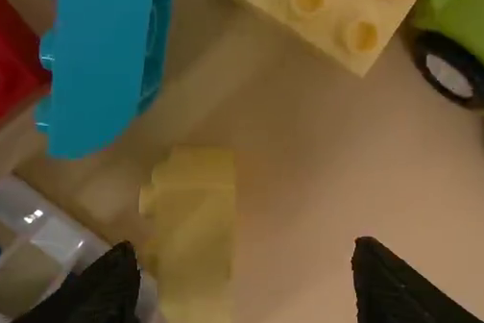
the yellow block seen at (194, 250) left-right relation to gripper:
left
